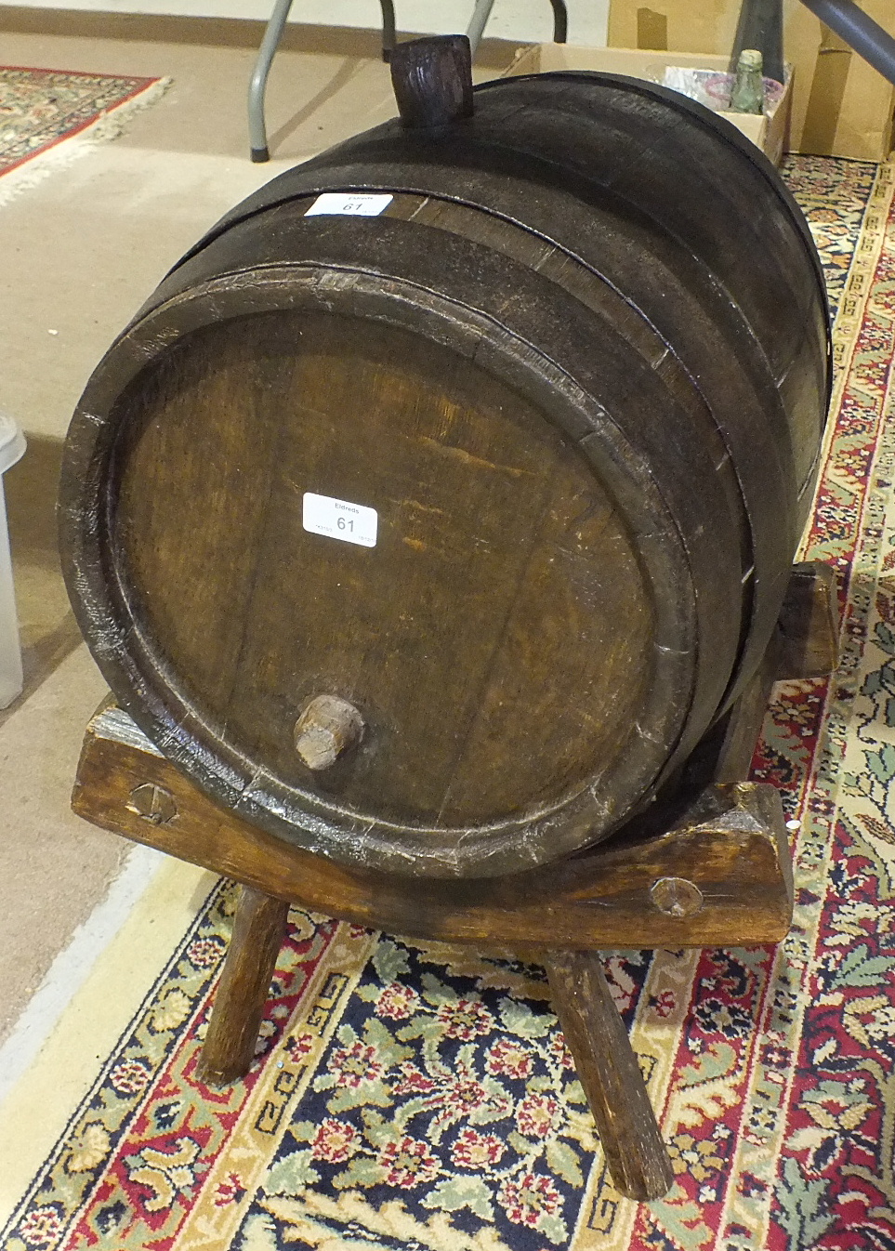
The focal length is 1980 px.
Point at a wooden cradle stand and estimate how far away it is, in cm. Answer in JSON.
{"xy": [530, 915], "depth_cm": 125.7}
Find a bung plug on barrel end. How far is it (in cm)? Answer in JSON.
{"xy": [432, 82], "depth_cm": 120.6}
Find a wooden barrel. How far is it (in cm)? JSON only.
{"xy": [455, 473], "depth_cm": 111.0}
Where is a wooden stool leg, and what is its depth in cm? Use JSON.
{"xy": [610, 1073], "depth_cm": 129.8}
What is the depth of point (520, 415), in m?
1.082
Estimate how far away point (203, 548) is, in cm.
119.7
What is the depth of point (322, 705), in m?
1.194
